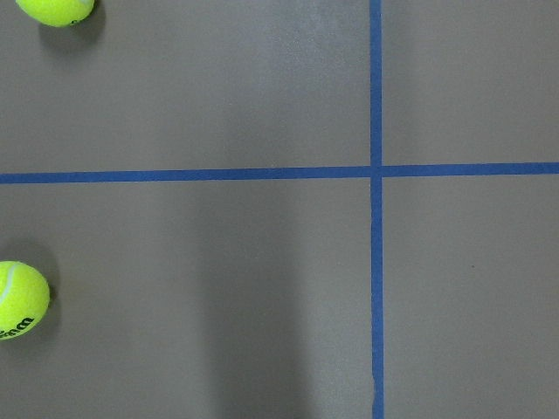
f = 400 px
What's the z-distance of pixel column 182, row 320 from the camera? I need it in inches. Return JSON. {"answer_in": 15.0}
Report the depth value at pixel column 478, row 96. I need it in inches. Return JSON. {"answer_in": 13.9}
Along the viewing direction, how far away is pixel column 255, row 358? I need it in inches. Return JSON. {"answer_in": 14.7}
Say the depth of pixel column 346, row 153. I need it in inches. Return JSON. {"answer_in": 14.4}
